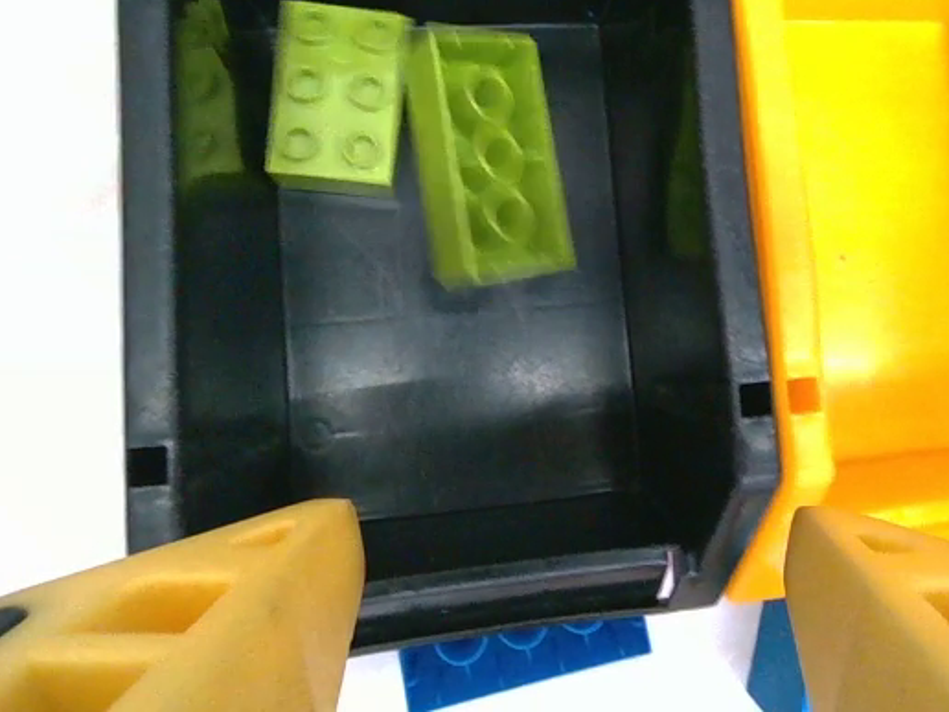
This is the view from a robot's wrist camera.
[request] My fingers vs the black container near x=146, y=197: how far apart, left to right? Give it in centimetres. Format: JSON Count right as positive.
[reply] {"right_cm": -7.7}
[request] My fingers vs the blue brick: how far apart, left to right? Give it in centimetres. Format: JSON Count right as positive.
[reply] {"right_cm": -1.2}
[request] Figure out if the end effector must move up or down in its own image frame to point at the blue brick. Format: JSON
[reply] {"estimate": "down"}
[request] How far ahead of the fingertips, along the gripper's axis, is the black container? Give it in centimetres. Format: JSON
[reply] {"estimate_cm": 5.3}
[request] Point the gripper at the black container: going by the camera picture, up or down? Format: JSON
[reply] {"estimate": "up"}
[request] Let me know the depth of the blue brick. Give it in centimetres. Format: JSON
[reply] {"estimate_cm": 18.6}
